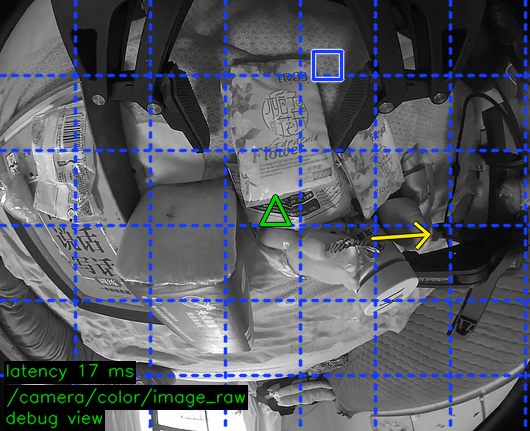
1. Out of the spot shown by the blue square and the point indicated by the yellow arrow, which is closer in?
The spot shown by the blue square
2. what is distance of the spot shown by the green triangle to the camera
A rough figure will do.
0.13 metres
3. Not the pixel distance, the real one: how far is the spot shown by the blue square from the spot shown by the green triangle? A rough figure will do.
0.11 metres
